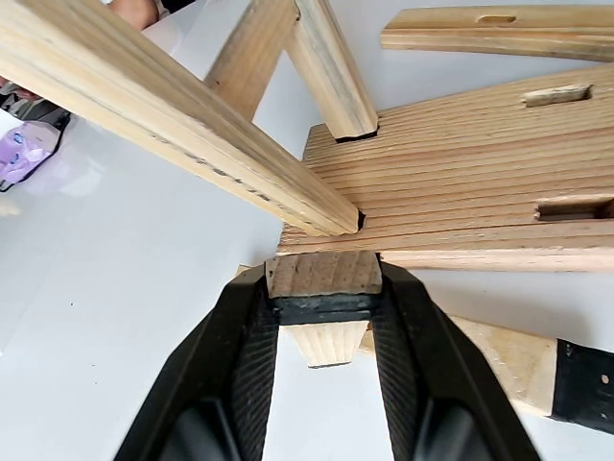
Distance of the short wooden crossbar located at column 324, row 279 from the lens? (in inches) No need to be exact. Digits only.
3

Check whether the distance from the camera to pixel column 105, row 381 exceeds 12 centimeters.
Yes

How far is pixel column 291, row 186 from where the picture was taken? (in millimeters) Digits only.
139

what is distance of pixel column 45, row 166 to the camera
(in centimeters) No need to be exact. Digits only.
60

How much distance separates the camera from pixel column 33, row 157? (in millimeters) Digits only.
590

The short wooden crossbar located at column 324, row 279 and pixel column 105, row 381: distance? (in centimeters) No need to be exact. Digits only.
28

